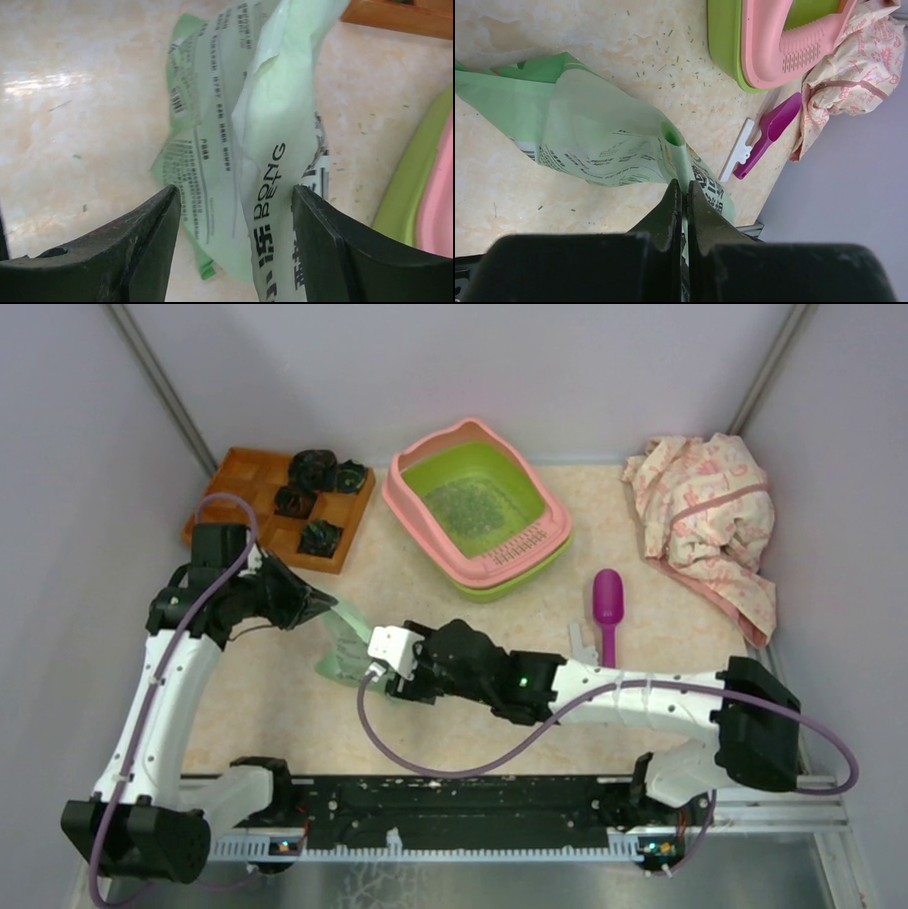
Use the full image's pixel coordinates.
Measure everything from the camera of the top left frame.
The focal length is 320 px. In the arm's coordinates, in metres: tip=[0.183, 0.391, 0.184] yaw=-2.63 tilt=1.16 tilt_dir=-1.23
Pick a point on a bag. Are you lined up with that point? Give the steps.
Bag: pixel (280, 115)
Where the gripper would land, going straight down: (237, 190)
Error right in the picture: about 0.003 m
Error up in the picture: about 0.025 m
Picture right, in the arm's axes = (cos(yaw), sin(yaw)) = (cos(-2.63), sin(-2.63)) = (-0.872, -0.490)
Picture up, in the arm's axes = (-sin(yaw), cos(yaw)) = (0.490, -0.872)
Move = error right * picture right + error up * picture up = 0.003 * (-0.872, -0.490) + 0.025 * (0.490, -0.872) = (0.010, -0.023) m
Target = tip + move = (0.183, 0.391) + (0.010, -0.023) = (0.193, 0.368) m
Length of the move = sqrt(0.010^2 + (-0.023)^2) = 0.025 m
Lined up (within 0.02 m)? 0.025 >= 0.02, so no
